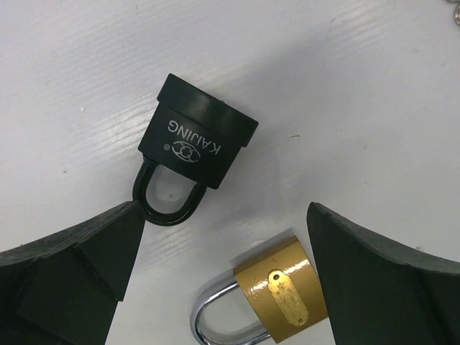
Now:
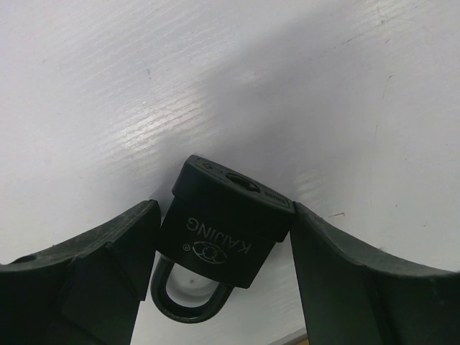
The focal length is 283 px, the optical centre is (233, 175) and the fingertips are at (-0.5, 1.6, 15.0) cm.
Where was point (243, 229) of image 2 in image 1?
[214, 131]
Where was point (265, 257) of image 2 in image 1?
[232, 160]
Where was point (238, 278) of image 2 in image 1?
[209, 178]
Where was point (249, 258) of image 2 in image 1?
[219, 159]
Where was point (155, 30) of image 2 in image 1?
out of view
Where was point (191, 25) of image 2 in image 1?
out of view
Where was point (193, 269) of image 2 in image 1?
[172, 167]
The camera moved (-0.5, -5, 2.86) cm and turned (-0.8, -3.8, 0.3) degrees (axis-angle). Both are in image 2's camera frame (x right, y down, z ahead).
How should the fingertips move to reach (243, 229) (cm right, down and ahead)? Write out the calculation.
In image 1: (214, 131)
Lens distortion: small
Corrected for the turn = (214, 131) rotated by (0.8, 3.8, -0.3) degrees = (233, 127)
Disparity in y = 127 - 229 = -102 px
Pixels from centre = 127 - 175 = -48 px
Depth = (focal length * move down - pixels from centre * move ahead) / disparity = (283 * (-5) - (-48) * 2.86) / (-102) = (-1415 - (-137.28)) / (-102) = -1277.72 / (-102) = 12.5 cm
Right of the camera = (x - centre x) * depth / focal length = (243 - 233) * 12.5 / 283 = 0.4 cm
Down from the camera = (y - centre y) * depth / focal length = (229 - 175) * 12.5 / 283 = 2.4 cm
From the fingertips = (right, down, depth) - fingertips = (0.4, 2.4, 12.5) - (-0.5, 1.6, 15.0) = (0.9, 0.8, -2.5) cm
Would closing now pinch that exact spot? maybe
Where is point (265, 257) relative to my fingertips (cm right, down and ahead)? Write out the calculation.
In image 1: (232, 160)
Lens distortion: small
Corrected for the turn = (232, 160) rotated by (0.8, 3.8, -0.3) degrees = (251, 156)
Disparity in y = 156 - 257 = -101 px
Pixels from centre = 156 - 175 = -19 px
Depth = (focal length * move down - pixels from centre * move ahead) / disparity = (283 * (-5) - (-19) * 2.86) / (-101) = (-1415 - (-54.34)) / (-101) = -1360.66 / (-101) = 13.5 cm
Right of the camera = (x - centre x) * depth / focal length = (265 - 233) * 13.5 / 283 = 1.5 cm
Down from the camera = (y - centre y) * depth / focal length = (257 - 175) * 13.5 / 283 = 3.9 cm
From the fingertips = (right, down, depth) - fingertips = (1.5, 3.9, 13.5) - (-0.5, 1.6, 15.0) = (2.0, 2.3, -1.5) cm
Would closing now pinch that exact spot? maybe
